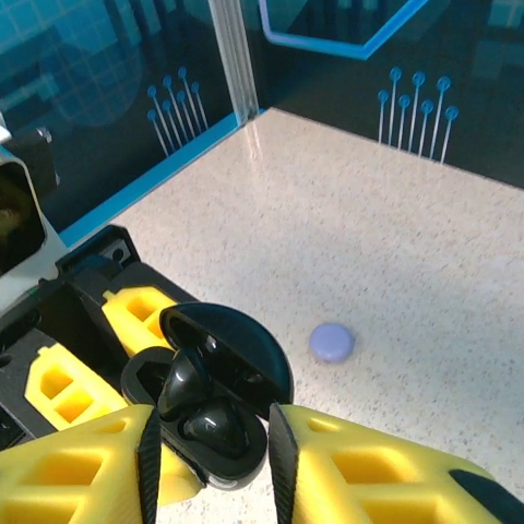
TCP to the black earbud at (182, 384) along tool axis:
0.020 m.
